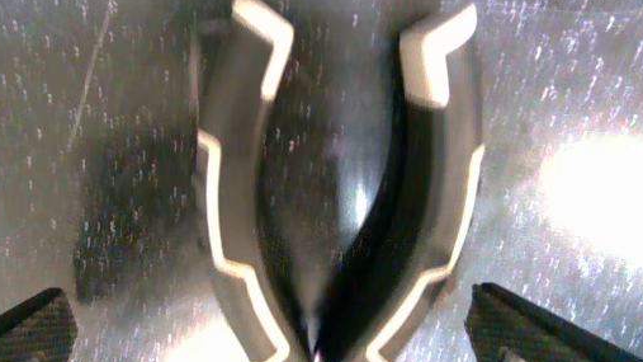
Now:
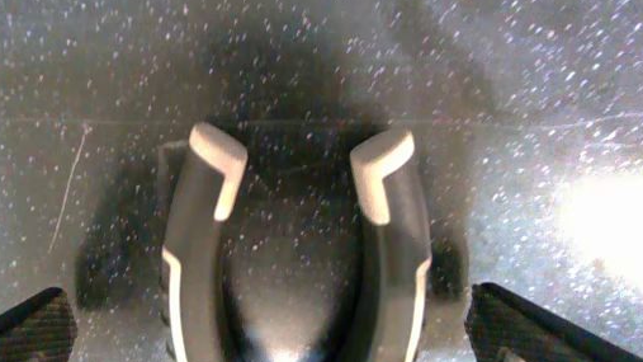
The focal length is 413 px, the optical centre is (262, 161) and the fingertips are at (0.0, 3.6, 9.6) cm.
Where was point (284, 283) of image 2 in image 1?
[320, 184]
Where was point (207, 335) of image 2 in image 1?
[246, 223]
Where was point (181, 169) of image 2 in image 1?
[219, 49]
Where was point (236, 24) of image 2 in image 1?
out of view
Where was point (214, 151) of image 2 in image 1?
[261, 19]
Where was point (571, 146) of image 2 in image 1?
[629, 38]
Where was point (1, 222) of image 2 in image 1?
[15, 113]
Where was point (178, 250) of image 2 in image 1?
[218, 131]
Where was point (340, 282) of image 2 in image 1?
[379, 182]
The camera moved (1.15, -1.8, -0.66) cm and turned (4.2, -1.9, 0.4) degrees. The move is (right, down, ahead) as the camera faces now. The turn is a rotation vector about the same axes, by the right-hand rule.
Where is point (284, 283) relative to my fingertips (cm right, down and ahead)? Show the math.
Match in image 1: (320, 184)
Lens distortion: small
Corrected for the turn = (320, 184) rotated by (-4.2, 1.9, -0.4) degrees = (335, 214)
Shift in y = 214 - 283 = -69 px
Pixels from centre = 214 - 161 = 53 px
Depth = (focal length * move down - pixels from centre * move ahead) / shift = (413 * (-1.8) - 53 * (-0.66)) / (-69) = (-743.4 - (-34.98)) / (-69) = -708.42 / (-69) = 10.3 cm
Right of the camera = (x - centre x) * depth / focal length = (284 - 262) * 10.3 / 413 = 0.5 cm
Down from the camera = (y - centre y) * depth / focal length = (283 - 161) * 10.3 / 413 = 3.0 cm
Offset = (right, down, depth) - fingertips = (0.5, 3.0, 10.3) - (0.0, 3.6, 9.6) = (0.5, -0.6, 0.7) cm
Would closing now pinch that exact spot? maybe
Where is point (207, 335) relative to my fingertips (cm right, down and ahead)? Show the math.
Match in image 1: (246, 223)
Lens distortion: small
Corrected for the turn = (246, 223) rotated by (-4.2, 1.9, -0.4) degrees = (260, 254)
Shift in y = 254 - 335 = -81 px
Pixels from centre = 254 - 161 = 93 px
Depth = (focal length * move down - pixels from centre * move ahead) / shift = (413 * (-1.8) - 93 * (-0.66)) / (-81) = (-743.4 - (-61.38)) / (-81) = -682.02 / (-81) = 8.4 cm
Right of the camera = (x - centre x) * depth / focal length = (207 - 262) * 8.4 / 413 = -1.1 cm
Down from the camera = (y - centre y) * depth / focal length = (335 - 161) * 8.4 / 413 = 3.5 cm
Offset = (right, down, depth) - fingertips = (-1.1, 3.5, 8.4) - (0.0, 3.6, 9.6) = (-1.1, -0.1, -1.2) cm
Would closing now pinch that exact spot? yes
